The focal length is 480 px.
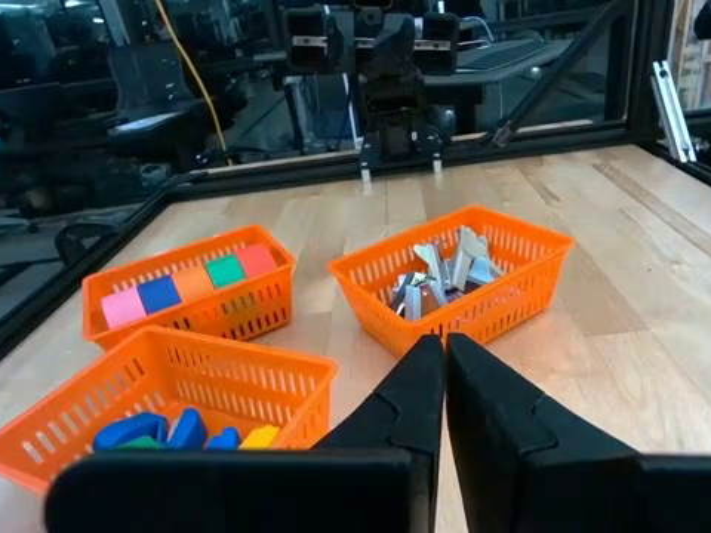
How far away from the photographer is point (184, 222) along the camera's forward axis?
698mm

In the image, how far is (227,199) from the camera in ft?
2.522

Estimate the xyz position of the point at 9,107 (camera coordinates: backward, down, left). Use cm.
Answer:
(-210.3, -66.0, 142.8)

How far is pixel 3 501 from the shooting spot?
11.75 inches

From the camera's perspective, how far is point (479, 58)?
114.7 cm

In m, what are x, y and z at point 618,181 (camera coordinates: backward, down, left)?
(-0.581, -0.108, -0.333)

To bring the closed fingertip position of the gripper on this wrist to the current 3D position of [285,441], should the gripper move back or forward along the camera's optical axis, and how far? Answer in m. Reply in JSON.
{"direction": "forward", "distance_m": 0.121}

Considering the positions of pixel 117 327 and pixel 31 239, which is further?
pixel 31 239

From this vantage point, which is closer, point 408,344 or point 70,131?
point 408,344

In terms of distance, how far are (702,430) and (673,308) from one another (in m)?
0.123

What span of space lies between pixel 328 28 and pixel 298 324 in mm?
320

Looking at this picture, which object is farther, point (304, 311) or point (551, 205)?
point (551, 205)

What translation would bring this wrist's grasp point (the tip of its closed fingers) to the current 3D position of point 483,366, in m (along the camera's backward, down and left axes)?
(0.024, -0.002, -0.004)

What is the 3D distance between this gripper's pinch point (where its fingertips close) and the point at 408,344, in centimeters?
19.8

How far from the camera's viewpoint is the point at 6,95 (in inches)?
82.24

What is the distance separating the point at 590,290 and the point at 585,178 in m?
0.287

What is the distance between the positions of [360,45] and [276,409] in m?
0.402

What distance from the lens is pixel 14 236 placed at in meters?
3.502

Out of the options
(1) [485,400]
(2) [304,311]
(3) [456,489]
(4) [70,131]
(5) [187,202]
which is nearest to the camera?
(1) [485,400]

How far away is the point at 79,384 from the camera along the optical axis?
29.4cm

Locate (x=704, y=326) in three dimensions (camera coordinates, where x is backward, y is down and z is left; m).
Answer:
(-0.321, 0.043, -0.250)

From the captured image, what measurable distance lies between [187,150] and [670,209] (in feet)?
7.296

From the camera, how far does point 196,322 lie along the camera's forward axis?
36.5cm

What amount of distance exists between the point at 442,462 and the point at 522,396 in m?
0.214

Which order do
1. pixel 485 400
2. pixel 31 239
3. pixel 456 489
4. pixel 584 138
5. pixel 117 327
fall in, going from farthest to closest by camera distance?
pixel 31 239, pixel 584 138, pixel 117 327, pixel 456 489, pixel 485 400

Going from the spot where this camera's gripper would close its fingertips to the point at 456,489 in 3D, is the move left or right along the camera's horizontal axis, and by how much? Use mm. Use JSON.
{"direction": "right", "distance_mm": 34}

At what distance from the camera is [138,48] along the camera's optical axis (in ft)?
8.617
